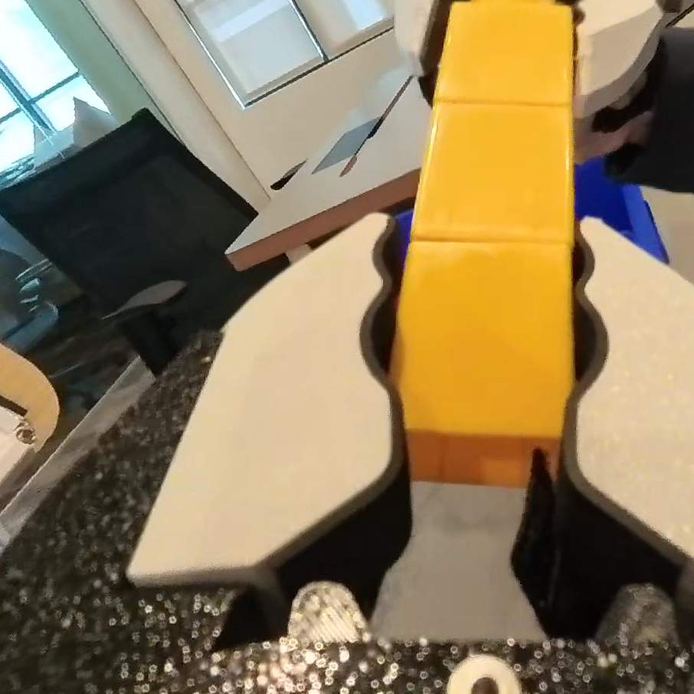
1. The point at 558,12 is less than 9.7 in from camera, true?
Yes
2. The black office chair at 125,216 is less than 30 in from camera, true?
No
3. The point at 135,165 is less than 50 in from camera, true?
No
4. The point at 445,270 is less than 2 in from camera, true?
No
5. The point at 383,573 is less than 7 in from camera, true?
Yes
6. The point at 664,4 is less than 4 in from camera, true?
No
